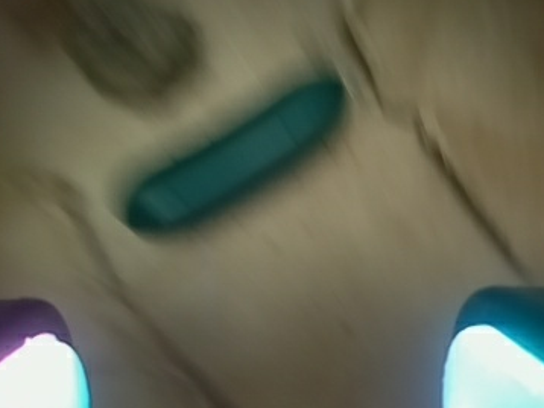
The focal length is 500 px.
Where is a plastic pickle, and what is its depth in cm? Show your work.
Location: (237, 156)
Edges: (129, 226), (343, 98)
Size in the image = sqrt((343 - 129)^2 + (226 - 98)^2) = 249 px
Real size: about 7.7 cm
Distance = focal length * real size / size in the image = 500 * 7.7 / 249 = 15.5 cm
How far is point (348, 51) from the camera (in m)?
0.167
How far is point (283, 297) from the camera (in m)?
0.150
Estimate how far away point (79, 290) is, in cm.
14.0
